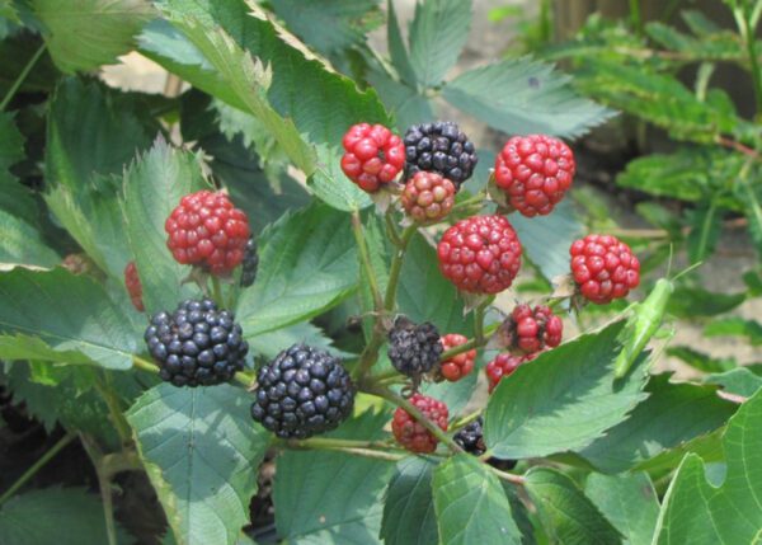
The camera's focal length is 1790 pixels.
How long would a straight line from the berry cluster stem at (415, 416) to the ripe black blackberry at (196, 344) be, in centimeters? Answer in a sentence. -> The direct distance between the berry cluster stem at (415, 416) and the ripe black blackberry at (196, 344) works out to 5.3 cm.
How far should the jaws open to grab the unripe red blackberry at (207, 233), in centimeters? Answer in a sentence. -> From the image, the width of the unripe red blackberry at (207, 233) is estimated at 1.9 cm.
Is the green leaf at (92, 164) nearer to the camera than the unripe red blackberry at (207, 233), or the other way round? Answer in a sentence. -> Of the unripe red blackberry at (207, 233) and the green leaf at (92, 164), the shallower in depth is the unripe red blackberry.
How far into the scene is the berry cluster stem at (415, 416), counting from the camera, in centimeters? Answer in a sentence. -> The depth of the berry cluster stem at (415, 416) is 41.0 cm.
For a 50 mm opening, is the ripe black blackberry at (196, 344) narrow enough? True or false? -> True
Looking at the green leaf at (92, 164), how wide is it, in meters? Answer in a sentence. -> The green leaf at (92, 164) is approximately 0.029 m in width.
